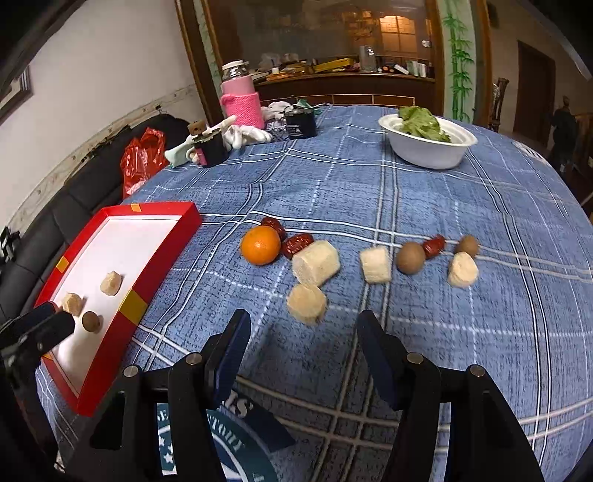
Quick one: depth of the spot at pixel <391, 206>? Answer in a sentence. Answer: The z-distance from the camera to the spot at pixel <391, 206> is 21.7 centimetres.
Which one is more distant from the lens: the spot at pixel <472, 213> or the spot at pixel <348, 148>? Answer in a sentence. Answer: Between the spot at pixel <472, 213> and the spot at pixel <348, 148>, the object deeper in the scene is the spot at pixel <348, 148>.
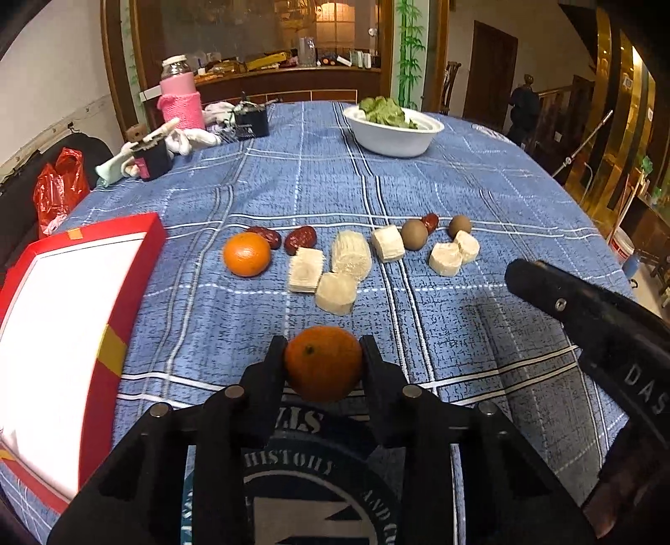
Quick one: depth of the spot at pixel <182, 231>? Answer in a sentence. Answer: The z-distance from the camera to the spot at pixel <182, 231> is 21.9 centimetres.
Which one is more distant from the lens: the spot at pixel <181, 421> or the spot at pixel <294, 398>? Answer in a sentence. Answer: Between the spot at pixel <181, 421> and the spot at pixel <294, 398>, the object deeper in the scene is the spot at pixel <294, 398>.
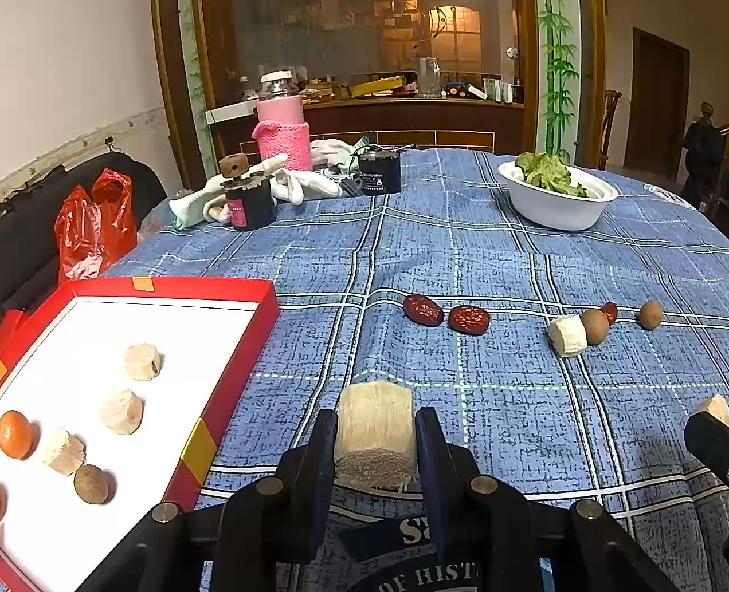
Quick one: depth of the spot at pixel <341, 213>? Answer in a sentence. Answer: The z-distance from the camera to the spot at pixel <341, 213> is 39.6 centimetres.
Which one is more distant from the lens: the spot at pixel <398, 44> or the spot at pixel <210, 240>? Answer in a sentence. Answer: Between the spot at pixel <398, 44> and the spot at pixel <210, 240>, the object deeper in the scene is the spot at pixel <398, 44>.
